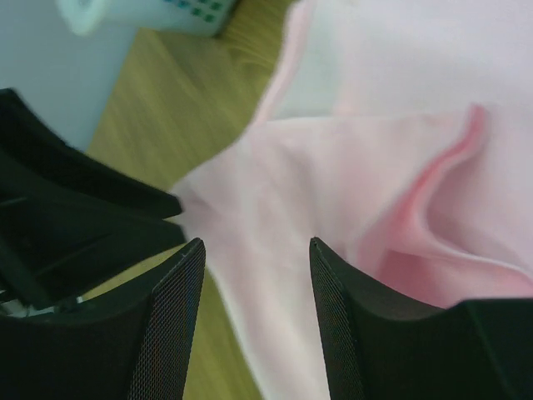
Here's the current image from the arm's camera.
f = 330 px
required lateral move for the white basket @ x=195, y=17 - Left.
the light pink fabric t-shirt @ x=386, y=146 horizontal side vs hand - Right.
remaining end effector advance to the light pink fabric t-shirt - 4.9 cm.
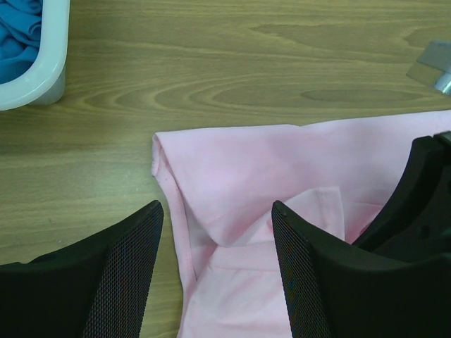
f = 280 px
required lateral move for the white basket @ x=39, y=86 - Left.
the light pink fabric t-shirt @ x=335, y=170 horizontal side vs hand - Right.
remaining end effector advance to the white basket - 5.1 cm.
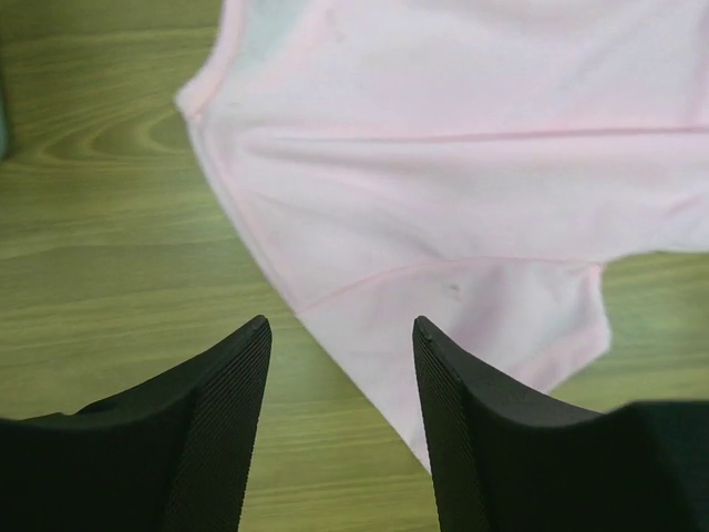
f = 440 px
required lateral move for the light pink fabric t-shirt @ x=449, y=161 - Right.
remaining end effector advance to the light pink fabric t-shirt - 12.2 cm.
